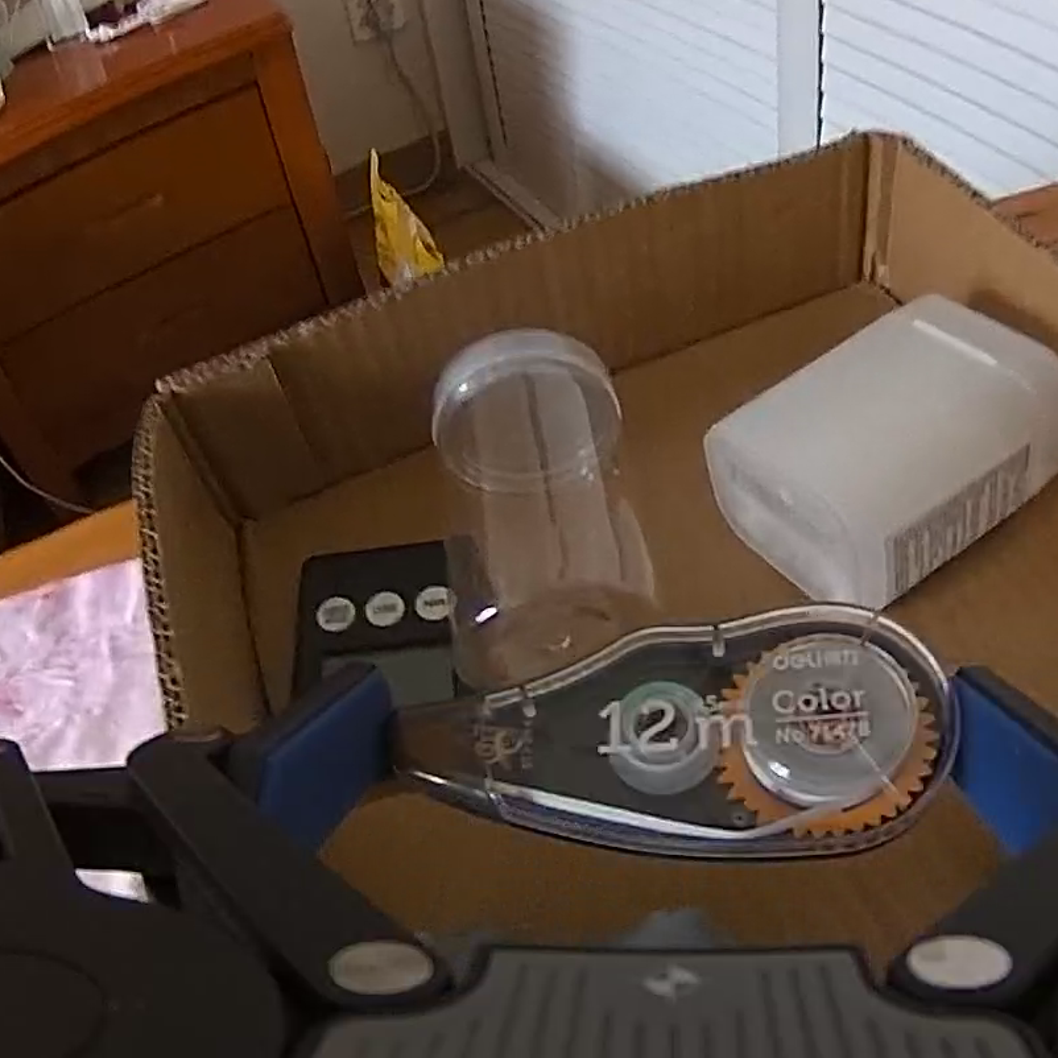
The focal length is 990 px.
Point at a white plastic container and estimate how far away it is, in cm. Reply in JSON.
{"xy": [893, 458], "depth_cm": 23.1}
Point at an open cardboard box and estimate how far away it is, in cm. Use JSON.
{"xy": [957, 207], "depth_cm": 29.2}
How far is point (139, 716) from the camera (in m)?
0.259
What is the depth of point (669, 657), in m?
0.132
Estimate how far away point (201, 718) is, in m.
0.188
